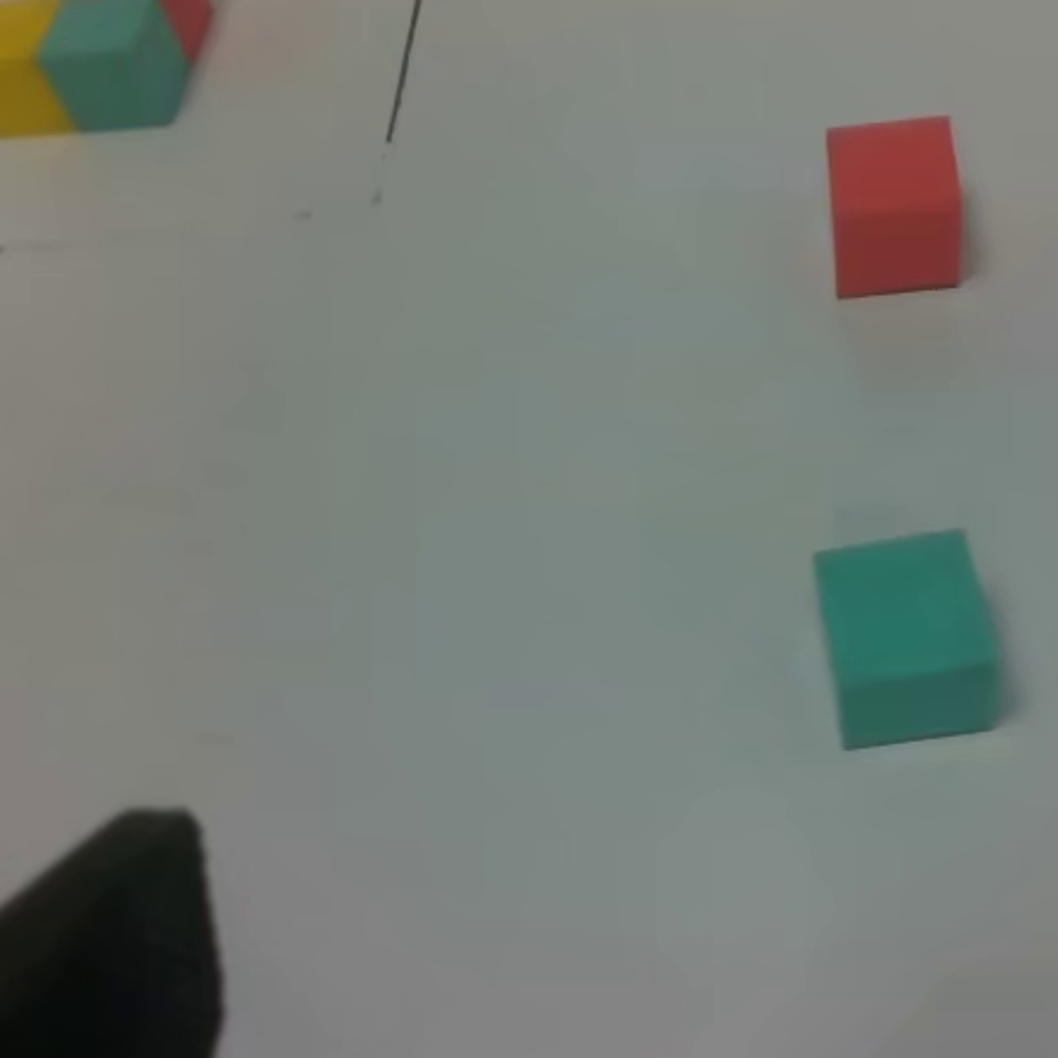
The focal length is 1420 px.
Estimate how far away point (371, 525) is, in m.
0.459
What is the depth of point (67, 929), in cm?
9.9
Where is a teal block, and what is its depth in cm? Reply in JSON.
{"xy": [903, 636], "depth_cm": 36.5}
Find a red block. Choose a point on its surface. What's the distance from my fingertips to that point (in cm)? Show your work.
Where the fingertips would meet: pixel (682, 874), depth: about 12.0 cm
Red block: pixel (893, 204), depth: about 45.2 cm
Ahead = object depth - fingertip depth = 45.2 - 12.0 = 33.2 cm
Right of the fingertips: about 8.0 cm
Down from the fingertips: about -12.7 cm
Total distance = sqrt(ahead^2 + right^2 + down^2) = sqrt(33.2^2 + 8.0^2 + (-12.7)^2) = 36.4 cm
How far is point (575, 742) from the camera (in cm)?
40.0
